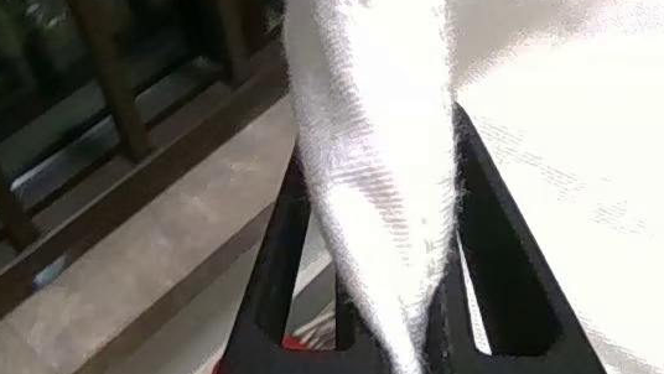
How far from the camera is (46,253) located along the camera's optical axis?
2.375ft

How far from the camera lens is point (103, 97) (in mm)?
748

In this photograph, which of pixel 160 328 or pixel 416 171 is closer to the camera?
pixel 416 171

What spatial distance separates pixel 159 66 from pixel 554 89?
2.239ft

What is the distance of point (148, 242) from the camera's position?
76.1 cm

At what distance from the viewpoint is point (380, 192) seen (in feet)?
0.291

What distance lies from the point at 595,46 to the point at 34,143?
0.649 m

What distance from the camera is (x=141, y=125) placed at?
74.5 cm

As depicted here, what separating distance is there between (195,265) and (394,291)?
673mm

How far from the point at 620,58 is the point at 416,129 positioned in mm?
81

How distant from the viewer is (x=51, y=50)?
2.244 ft

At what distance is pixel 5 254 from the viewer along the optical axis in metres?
0.712

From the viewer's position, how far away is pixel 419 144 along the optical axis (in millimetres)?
89

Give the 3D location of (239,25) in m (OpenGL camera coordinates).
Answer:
(-0.092, 0.161, -0.792)

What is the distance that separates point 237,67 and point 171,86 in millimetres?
68

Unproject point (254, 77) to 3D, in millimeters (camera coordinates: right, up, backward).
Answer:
(-80, 113, -819)

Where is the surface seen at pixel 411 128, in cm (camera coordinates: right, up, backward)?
(0.9, 0.7, -8.9)

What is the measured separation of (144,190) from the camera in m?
0.767

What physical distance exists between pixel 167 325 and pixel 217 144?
184 millimetres
